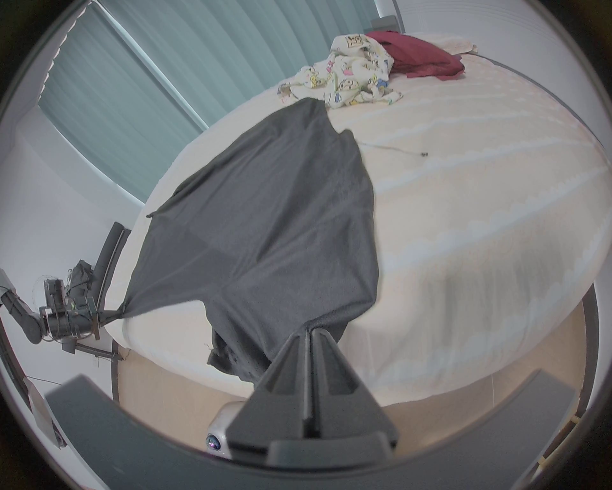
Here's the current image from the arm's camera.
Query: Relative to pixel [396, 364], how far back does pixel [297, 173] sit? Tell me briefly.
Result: It's 4.1 inches deeper.
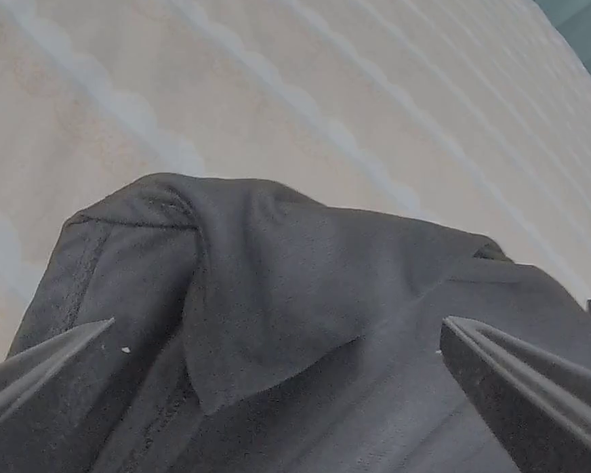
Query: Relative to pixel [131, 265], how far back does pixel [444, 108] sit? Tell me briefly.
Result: It's 6.2 inches deeper.
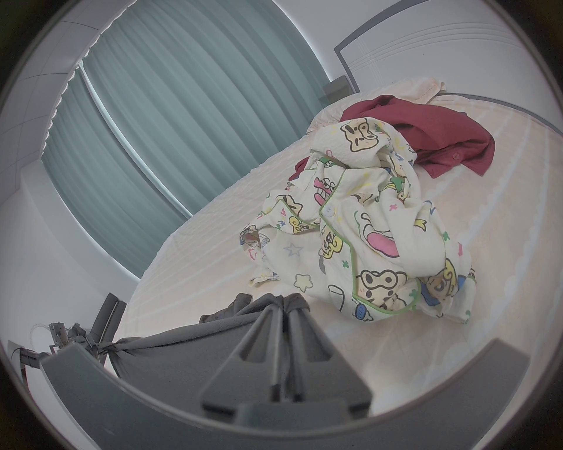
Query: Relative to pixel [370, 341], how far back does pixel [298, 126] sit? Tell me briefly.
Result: It's 42.5 inches deeper.
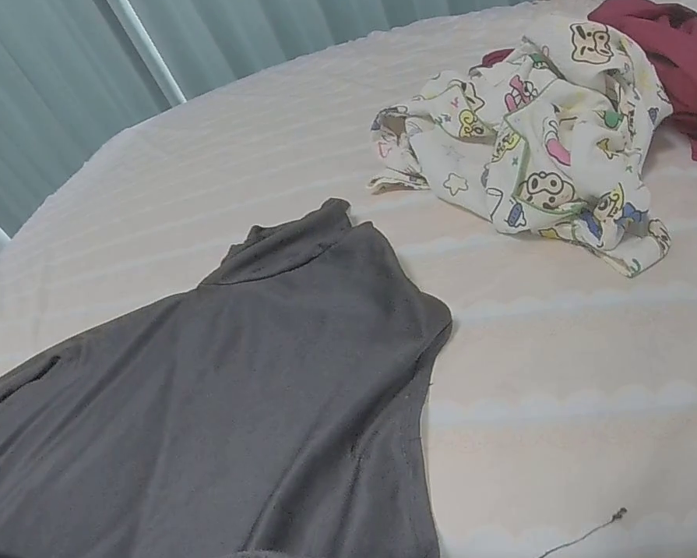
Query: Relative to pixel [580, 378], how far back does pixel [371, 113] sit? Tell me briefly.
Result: It's 15.7 inches deeper.
